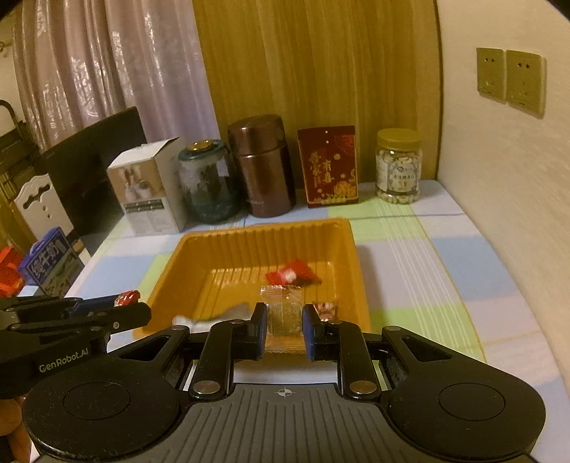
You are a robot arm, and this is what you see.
How much distance separates the camera from the point at (394,234) (inches)? -> around 17.3 inches
What is the depth value of the point at (284,270) (inches)? -> around 14.8 inches
In terms of distance from the camera, does the point at (187,217) exceed the point at (331,31)? (Y/N) -> Y
Looking at this photo, would you say the point at (315,352) is nearer to the camera than the point at (256,155)? (Y/N) -> Y
Quick check: how far is the point at (210,249) from the point at (315,352) (inches)? -> around 14.1 inches
Report the depth value at the point at (210,249). (Unit: inches) -> around 16.7 inches
